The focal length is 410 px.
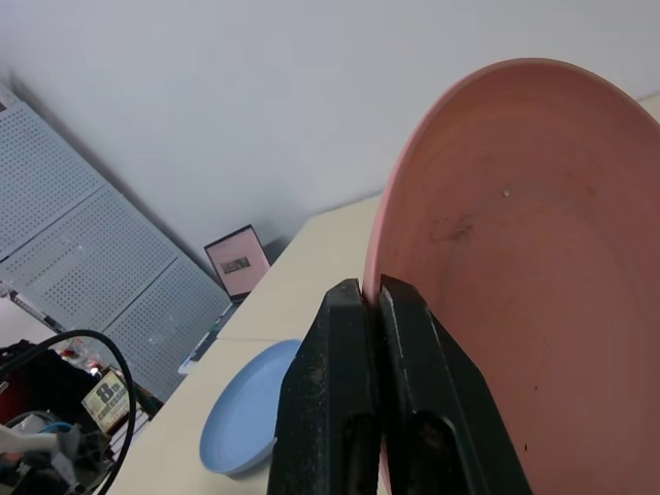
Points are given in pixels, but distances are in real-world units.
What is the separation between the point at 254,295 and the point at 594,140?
0.747 metres

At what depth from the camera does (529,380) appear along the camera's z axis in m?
0.133

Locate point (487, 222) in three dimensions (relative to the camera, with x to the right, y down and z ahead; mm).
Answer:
(56, -9, 141)

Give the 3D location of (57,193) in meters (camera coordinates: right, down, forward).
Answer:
(-0.829, -0.169, 1.248)

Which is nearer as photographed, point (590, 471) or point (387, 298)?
point (387, 298)

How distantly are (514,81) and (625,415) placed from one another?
12.1 centimetres

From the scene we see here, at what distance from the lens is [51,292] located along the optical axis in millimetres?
1201

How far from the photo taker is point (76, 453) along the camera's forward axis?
267mm

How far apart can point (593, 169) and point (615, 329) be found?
0.206 feet

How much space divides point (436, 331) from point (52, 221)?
143.9 cm

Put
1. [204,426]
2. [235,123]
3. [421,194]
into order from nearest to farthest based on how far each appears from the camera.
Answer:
1. [421,194]
2. [204,426]
3. [235,123]

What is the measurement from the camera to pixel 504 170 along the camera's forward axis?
0.476 ft

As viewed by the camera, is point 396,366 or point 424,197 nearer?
point 396,366

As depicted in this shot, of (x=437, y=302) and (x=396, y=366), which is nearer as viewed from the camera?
(x=396, y=366)

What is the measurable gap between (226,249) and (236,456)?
2.446 feet

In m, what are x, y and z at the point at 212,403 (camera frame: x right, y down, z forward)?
(-0.171, 0.239, 0.620)

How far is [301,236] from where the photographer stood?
0.918 metres

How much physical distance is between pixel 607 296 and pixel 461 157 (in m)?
0.085

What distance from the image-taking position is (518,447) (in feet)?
0.407

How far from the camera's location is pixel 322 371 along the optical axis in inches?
2.59

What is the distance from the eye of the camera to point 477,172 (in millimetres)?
139

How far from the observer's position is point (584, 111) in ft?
0.497

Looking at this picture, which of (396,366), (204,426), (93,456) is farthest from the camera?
(204,426)
